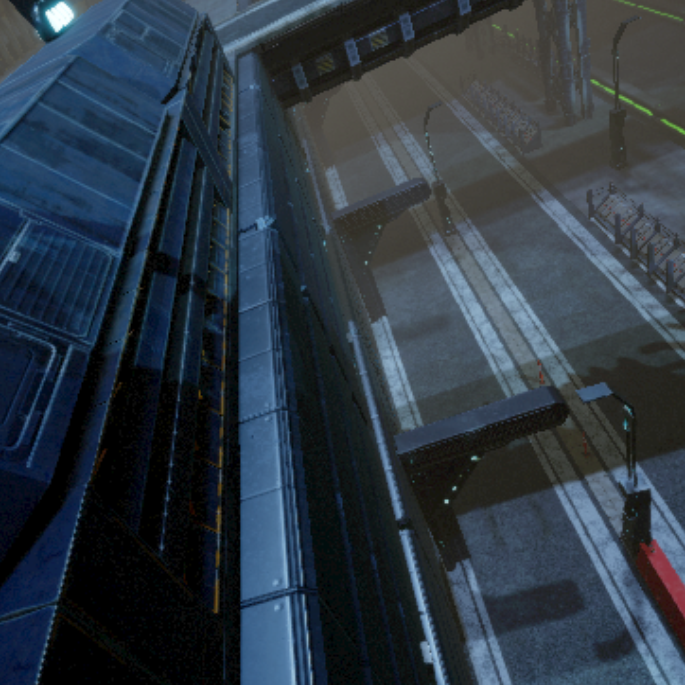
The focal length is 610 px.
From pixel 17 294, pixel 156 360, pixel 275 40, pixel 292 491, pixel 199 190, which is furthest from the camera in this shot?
pixel 275 40

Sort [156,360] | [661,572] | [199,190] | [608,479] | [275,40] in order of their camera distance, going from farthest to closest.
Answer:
[608,479]
[275,40]
[661,572]
[199,190]
[156,360]

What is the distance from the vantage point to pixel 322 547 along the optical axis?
363cm

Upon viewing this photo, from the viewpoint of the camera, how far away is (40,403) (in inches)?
94.8

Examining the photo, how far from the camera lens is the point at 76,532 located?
2.04 metres

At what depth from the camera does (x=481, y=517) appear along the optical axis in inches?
662

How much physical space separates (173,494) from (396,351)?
828 inches

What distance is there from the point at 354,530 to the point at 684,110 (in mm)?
34502

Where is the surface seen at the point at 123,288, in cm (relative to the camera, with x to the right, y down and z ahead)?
(-129, -30, 350)

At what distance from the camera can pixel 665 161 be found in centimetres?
2749

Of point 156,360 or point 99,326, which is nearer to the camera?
point 99,326

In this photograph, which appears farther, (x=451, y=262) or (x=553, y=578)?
(x=451, y=262)

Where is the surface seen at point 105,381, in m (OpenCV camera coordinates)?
(-1.12, 0.19, 2.77)

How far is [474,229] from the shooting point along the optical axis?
1125 inches

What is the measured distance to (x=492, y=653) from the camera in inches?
545

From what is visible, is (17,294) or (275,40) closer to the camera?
(17,294)

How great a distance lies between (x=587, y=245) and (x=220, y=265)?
22056 mm

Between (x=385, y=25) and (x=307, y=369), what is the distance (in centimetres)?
1227

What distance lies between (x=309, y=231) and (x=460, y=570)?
10002mm

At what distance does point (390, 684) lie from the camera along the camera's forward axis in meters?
4.11

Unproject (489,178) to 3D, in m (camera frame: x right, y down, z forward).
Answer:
(7.11, -7.89, 31.75)

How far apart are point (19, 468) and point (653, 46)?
4561 cm

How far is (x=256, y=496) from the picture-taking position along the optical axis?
3.73m
